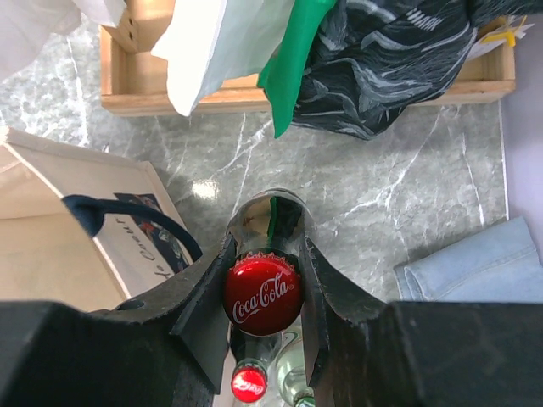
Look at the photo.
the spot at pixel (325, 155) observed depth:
19.8 in
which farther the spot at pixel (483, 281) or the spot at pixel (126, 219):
The spot at pixel (483, 281)
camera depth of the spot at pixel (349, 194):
19.7 in
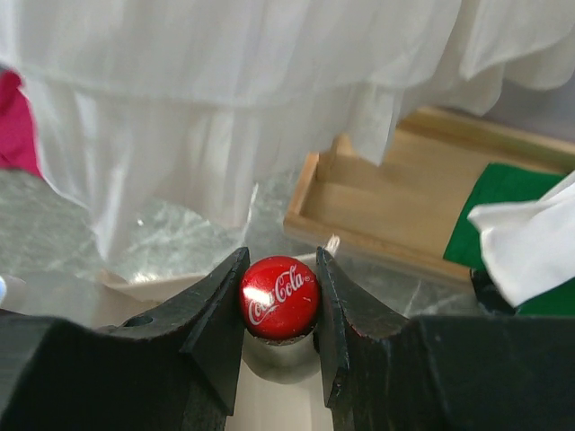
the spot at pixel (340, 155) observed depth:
20.8 in
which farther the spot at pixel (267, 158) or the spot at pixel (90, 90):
The spot at pixel (267, 158)
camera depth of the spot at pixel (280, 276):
4.5 in
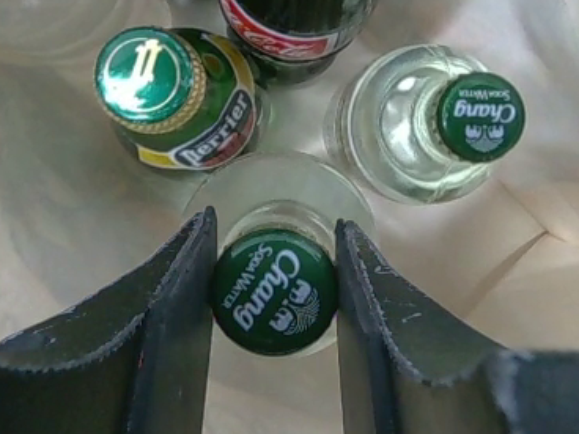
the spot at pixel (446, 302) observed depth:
14.0 in
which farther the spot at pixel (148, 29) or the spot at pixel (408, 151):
The spot at pixel (408, 151)
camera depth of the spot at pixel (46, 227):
8.4 in
